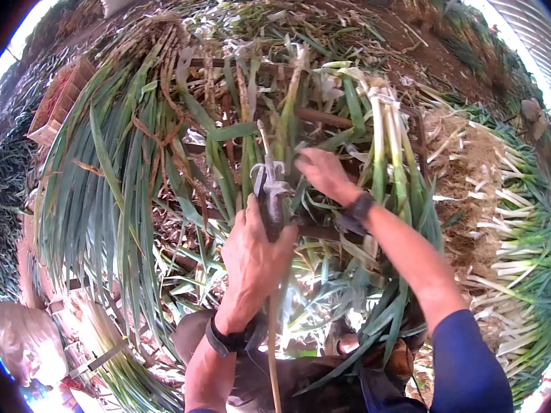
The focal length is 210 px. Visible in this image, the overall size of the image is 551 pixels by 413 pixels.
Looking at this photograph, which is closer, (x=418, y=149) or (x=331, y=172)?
(x=331, y=172)

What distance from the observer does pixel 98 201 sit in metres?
0.38

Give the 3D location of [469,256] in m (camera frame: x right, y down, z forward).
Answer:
(0.844, 0.216, 0.613)

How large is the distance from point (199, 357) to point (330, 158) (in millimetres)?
418

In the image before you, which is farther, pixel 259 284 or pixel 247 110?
pixel 247 110

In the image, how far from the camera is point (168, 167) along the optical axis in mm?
486

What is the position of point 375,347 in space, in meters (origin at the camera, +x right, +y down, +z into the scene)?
(0.255, 0.370, 0.415)

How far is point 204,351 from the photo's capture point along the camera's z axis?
0.795 feet

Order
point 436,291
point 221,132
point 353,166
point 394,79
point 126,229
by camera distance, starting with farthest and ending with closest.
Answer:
1. point 394,79
2. point 353,166
3. point 221,132
4. point 126,229
5. point 436,291

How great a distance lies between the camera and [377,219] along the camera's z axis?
32.5 cm

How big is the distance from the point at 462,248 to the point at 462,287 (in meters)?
0.18

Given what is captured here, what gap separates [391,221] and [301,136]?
2.078ft

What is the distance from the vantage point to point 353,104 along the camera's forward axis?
587mm

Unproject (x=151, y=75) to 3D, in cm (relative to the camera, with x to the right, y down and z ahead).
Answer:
(-37.9, -39.3, 46.2)

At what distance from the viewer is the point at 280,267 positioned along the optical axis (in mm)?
273

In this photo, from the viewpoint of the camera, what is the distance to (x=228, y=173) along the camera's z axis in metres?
0.52

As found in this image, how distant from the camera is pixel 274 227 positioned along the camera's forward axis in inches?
12.35

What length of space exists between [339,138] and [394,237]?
0.39 meters

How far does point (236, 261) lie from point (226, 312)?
2.81 inches

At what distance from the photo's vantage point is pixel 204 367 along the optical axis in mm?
231

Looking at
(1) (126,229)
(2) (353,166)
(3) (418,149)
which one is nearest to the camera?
(1) (126,229)

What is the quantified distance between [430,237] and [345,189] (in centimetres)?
42.1

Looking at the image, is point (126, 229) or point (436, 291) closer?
point (436, 291)
